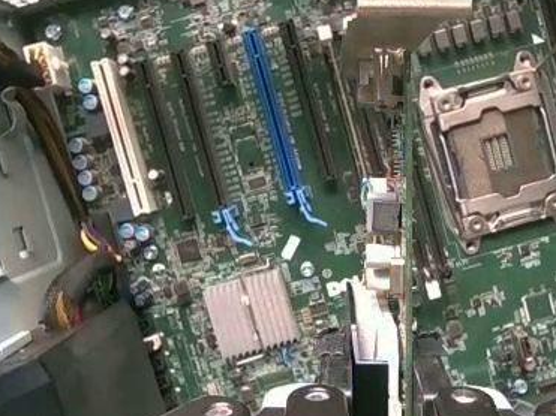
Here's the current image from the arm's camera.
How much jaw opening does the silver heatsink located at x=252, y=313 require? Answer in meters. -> I'd estimate 0.042 metres.
